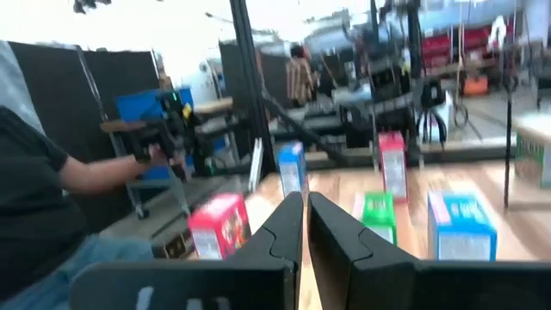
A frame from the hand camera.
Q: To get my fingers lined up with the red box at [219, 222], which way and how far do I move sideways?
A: 8.3 centimetres to the left
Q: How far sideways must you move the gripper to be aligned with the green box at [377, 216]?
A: 8.4 centimetres to the right
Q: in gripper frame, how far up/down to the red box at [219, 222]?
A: 13.7 centimetres down
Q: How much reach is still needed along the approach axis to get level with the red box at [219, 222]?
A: 19.1 centimetres
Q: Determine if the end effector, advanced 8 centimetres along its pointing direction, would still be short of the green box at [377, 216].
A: yes
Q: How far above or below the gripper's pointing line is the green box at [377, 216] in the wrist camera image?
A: 9.2 centimetres down
